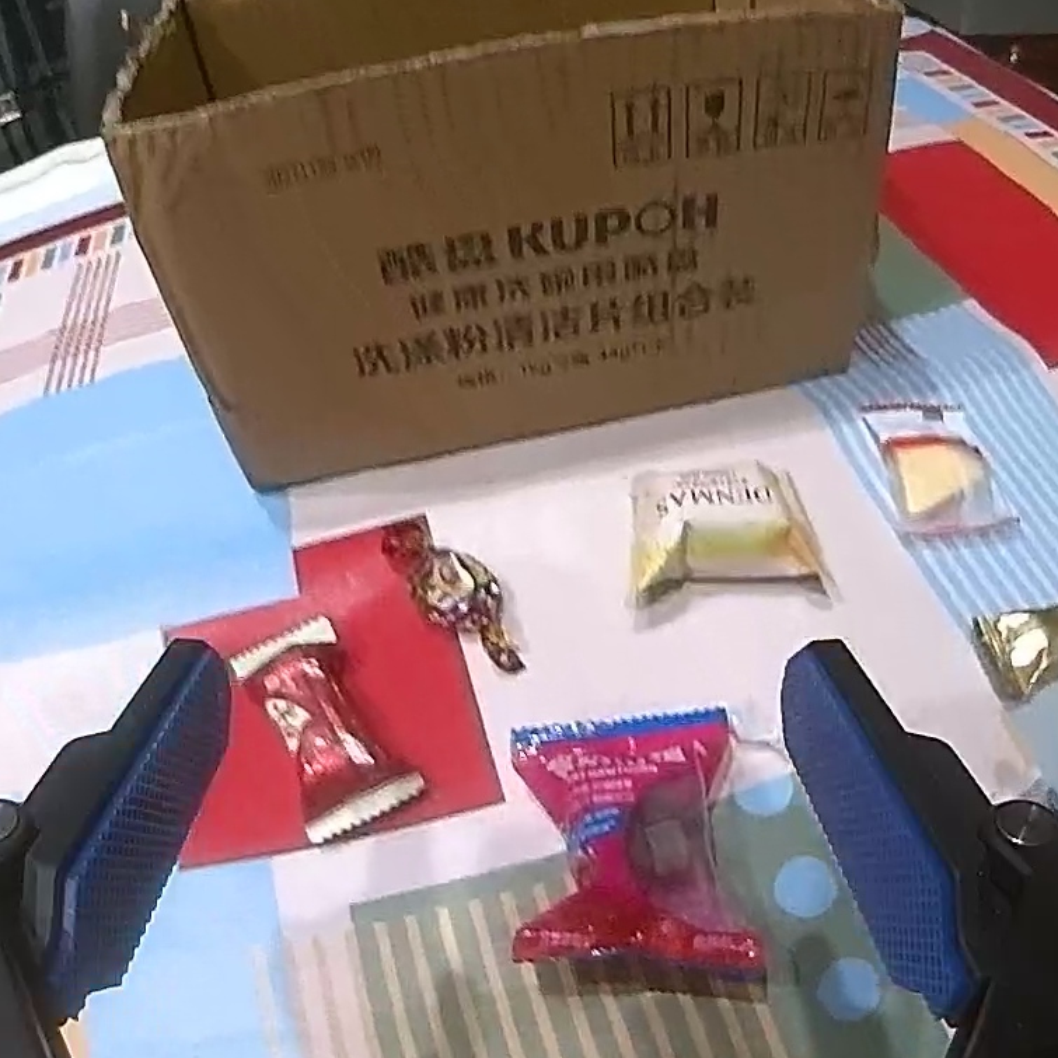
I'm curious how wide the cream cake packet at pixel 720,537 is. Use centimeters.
Looks like 3.5 centimeters.
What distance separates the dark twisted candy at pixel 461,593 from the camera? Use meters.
0.251 meters from the camera.
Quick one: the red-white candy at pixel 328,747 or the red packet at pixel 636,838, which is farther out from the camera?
That would be the red-white candy.
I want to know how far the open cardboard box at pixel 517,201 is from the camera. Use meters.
The open cardboard box at pixel 517,201 sits about 0.239 meters away.
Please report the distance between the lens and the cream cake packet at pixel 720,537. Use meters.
About 0.243 meters from the camera.
